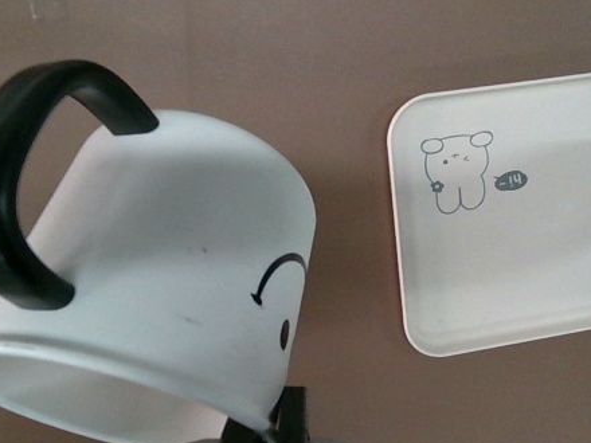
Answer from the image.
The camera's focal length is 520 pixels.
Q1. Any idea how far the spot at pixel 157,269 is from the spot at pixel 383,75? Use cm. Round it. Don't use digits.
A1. Thirty-one centimetres

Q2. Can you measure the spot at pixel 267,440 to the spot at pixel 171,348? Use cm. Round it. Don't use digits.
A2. Four centimetres

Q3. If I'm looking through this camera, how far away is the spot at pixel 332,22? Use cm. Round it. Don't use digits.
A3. Thirty-eight centimetres

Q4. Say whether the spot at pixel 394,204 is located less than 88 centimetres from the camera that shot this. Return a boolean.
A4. True

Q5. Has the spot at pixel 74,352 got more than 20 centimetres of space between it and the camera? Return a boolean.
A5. False

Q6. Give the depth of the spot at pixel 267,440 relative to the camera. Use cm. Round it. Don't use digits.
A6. Fourteen centimetres

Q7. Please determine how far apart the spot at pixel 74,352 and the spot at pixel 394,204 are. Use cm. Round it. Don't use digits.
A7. Thirty-two centimetres

